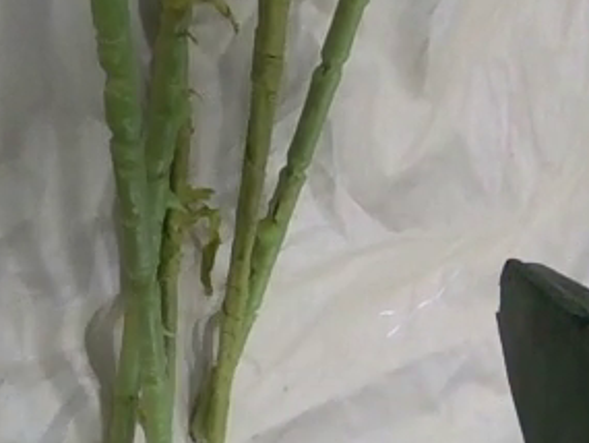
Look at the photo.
1. please estimate depth for the spot at (133,429)
A. 19 cm
B. 27 cm
A
2. In three-dimensional space, how far apart are the spot at (242,100) and the spot at (356,106)?
A. 10 cm
B. 3 cm
C. 6 cm
B
3. The spot at (455,232) and the spot at (573,328): distance?
A. 6 cm
B. 12 cm
B
4. Is it the spot at (242,100) or the spot at (455,232) that's closer to the camera?
A. the spot at (242,100)
B. the spot at (455,232)
A
5. How far is the spot at (445,270) from me, looking through this camera?
A. 49 cm
B. 24 cm
C. 12 cm
B
6. How far is the spot at (29,363) from where the picture was taken?
A. 29 cm
B. 17 cm
C. 49 cm
B
7. Straight-line distance, the spot at (29,363) to the spot at (133,429)?
3 cm
8. How far back from the lens is the spot at (356,106)?
A. 10 cm
B. 19 cm
B
